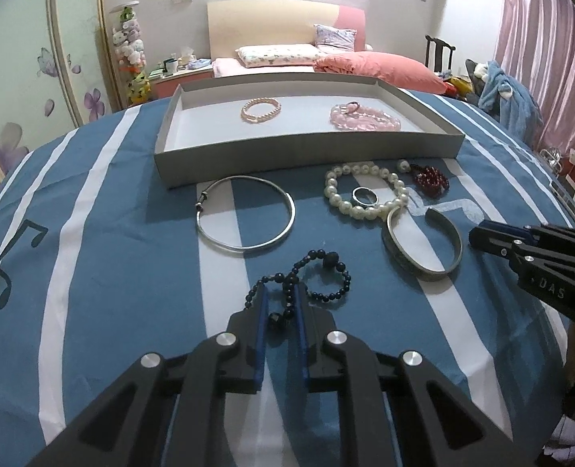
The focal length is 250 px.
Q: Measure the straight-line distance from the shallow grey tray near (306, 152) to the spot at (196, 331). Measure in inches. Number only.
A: 6.0
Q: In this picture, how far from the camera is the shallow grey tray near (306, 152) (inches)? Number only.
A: 7.6
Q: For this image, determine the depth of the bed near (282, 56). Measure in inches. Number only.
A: 57.2
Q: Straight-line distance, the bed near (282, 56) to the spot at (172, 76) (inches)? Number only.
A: 32.4
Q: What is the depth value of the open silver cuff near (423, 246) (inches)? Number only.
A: 6.3
